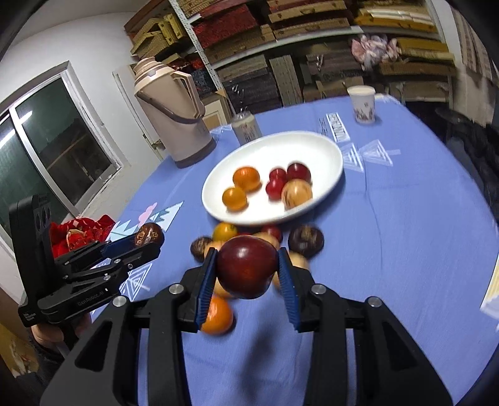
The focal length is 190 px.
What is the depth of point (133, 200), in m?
0.564
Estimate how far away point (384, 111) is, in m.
0.378
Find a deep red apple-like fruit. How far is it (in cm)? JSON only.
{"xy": [246, 270], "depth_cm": 10.4}
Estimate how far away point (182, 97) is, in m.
0.478
